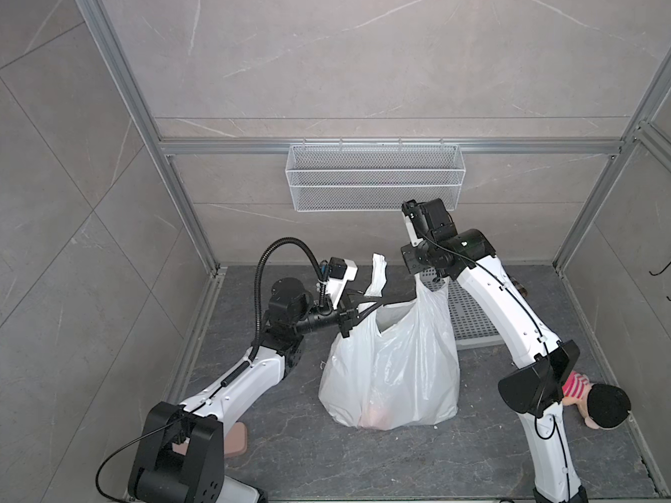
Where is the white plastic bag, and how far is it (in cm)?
(395, 366), 82.0 cm
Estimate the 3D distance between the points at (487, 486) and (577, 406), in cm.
30.6
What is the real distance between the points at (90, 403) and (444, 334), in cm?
76.1
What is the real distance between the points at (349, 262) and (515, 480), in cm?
61.2
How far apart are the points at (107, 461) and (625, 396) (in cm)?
99.7
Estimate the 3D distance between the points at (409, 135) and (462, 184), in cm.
18.8
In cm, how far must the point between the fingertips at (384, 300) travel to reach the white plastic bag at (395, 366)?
17.1
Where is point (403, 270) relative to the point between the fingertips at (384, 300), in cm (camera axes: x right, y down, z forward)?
4.4, -6.5, 5.0
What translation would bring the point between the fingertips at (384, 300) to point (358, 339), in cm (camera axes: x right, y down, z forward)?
-5.4, 8.1, 2.2
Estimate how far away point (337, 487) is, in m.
0.800
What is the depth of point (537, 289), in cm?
118.0
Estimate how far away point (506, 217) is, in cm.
113.0
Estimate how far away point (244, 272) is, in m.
1.223
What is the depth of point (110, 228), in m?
0.777
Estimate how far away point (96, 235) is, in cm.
74.9
